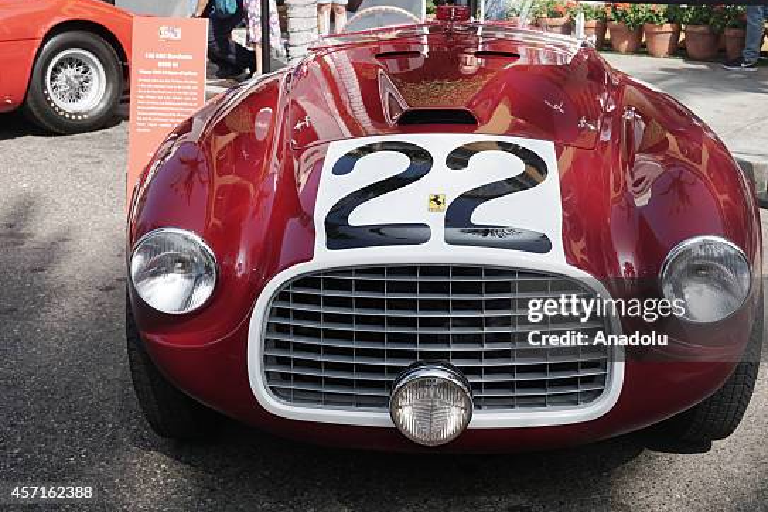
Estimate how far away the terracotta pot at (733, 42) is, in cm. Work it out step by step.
Opposite edges: (731, 27), (731, 60)
Real size ≈ 32.9 cm
Size in the image = 60 - 27 = 33 px
Focal length ≈ 980 px
Depth = focal length * real size / size in the image = 980 * 32.9 / 33 = 977.0 cm
